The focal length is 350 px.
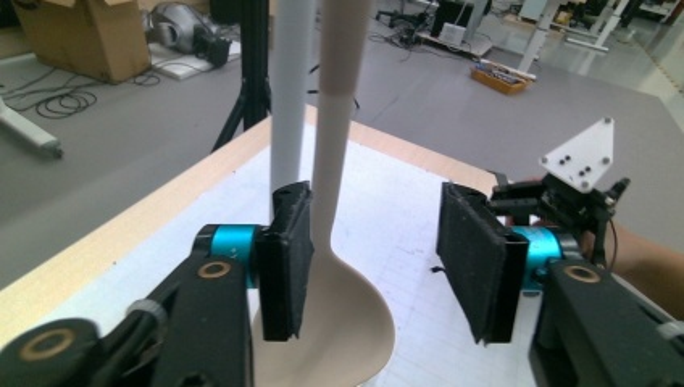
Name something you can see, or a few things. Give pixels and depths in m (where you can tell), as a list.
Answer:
- pole [292, 97]: 0.181 m
- ladle [334, 162]

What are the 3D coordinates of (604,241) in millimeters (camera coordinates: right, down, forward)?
(250, 46, 328)

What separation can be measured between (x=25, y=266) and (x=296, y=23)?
4.013ft

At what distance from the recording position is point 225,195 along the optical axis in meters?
0.494

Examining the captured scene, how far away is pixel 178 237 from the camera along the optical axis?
0.422 meters

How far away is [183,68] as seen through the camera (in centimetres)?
199.3

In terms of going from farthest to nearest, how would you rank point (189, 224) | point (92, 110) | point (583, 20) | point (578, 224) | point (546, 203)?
point (583, 20) → point (92, 110) → point (189, 224) → point (546, 203) → point (578, 224)

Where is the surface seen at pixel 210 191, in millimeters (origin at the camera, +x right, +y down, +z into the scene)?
(-185, -2, 496)

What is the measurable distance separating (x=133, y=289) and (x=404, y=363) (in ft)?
0.944

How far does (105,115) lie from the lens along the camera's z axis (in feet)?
5.250

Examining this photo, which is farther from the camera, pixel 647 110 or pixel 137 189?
pixel 647 110

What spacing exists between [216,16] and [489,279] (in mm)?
3125

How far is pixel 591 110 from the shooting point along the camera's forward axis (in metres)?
2.624

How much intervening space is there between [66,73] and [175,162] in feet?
3.352

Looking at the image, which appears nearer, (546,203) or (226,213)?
(546,203)

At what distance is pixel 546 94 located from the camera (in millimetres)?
2741

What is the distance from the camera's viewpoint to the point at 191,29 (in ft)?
6.706

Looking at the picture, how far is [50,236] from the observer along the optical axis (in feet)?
3.480
